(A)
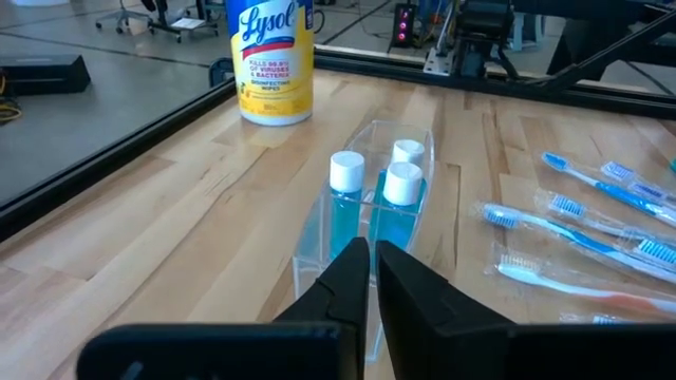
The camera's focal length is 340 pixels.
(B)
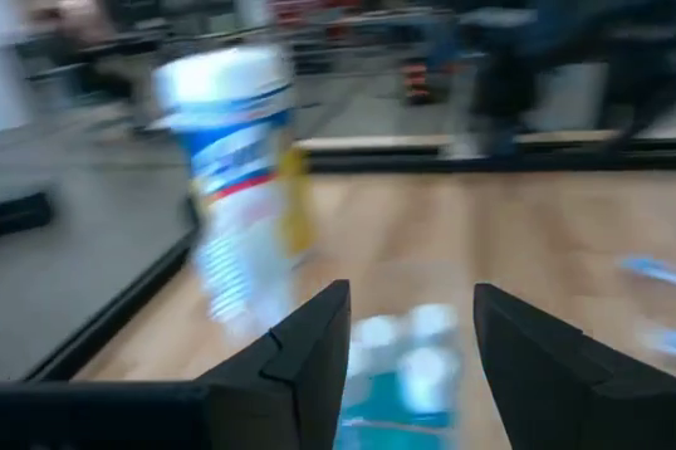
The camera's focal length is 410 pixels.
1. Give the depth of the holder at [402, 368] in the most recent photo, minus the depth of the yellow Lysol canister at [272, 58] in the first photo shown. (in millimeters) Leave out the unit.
-112
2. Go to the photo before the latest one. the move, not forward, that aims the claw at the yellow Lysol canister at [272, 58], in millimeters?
95 left, 68 up
